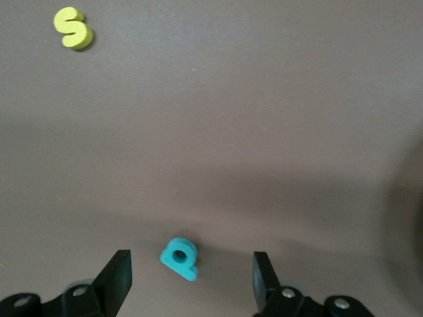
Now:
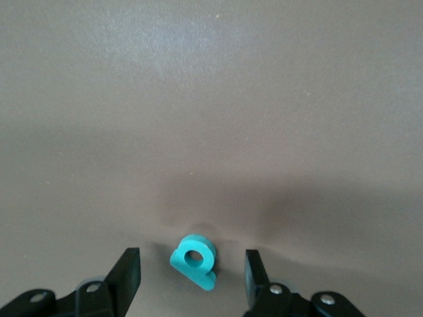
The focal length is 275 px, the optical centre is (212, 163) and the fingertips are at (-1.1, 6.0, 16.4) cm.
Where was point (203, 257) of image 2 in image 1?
[187, 256]
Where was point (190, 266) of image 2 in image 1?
[177, 262]
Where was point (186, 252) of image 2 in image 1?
[174, 251]
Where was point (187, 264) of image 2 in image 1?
[174, 261]
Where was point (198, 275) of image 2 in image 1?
[183, 269]
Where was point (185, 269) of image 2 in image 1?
[172, 265]
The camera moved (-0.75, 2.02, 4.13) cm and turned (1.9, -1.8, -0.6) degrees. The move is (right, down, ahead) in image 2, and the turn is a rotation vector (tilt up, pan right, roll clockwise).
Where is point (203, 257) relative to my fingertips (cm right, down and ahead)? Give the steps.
Same point in image 1: (187, 256)
Lens distortion: small
Corrected for the turn = (187, 256) rotated by (-1.9, 1.8, 0.6) degrees = (194, 266)
Shift in x = 194 − 203 = -9 px, too small to triangulate
Estimated depth ≈ 16.2 cm
Right of the camera = (x − centre x) × depth ÷ focal length = (203 − 212) × 16.2 ÷ 275 = -0.5 cm
Down from the camera = (y − centre y) × depth ÷ focal length = (257 − 163) × 16.2 ÷ 275 = 5.5 cm
From the fingertips = (right, down, depth) − fingertips = (-0.5, 5.5, 16.2) − (-1.1, 6.0, 16.4) = (0.6, -0.5, -0.2) cm
Would closing now pinch that exact spot? yes
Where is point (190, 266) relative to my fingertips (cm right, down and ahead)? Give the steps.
Same point in image 1: (177, 262)
Lens distortion: small
Corrected for the turn = (177, 262) rotated by (-1.9, 1.8, 0.6) degrees = (184, 272)
Shift in x = 184 − 190 = -6 px, too small to triangulate
Estimated depth ≈ 16.4 cm
Right of the camera = (x − centre x) × depth ÷ focal length = (190 − 212) × 16.4 ÷ 275 = -1.3 cm
Down from the camera = (y − centre y) × depth ÷ focal length = (266 − 163) × 16.4 ÷ 275 = 6.1 cm
From the fingertips = (right, down, depth) − fingertips = (-1.3, 6.1, 16.4) − (-1.1, 6.0, 16.4) = (-0.2, 0.1, 0.0) cm
Would closing now pinch that exact spot? yes
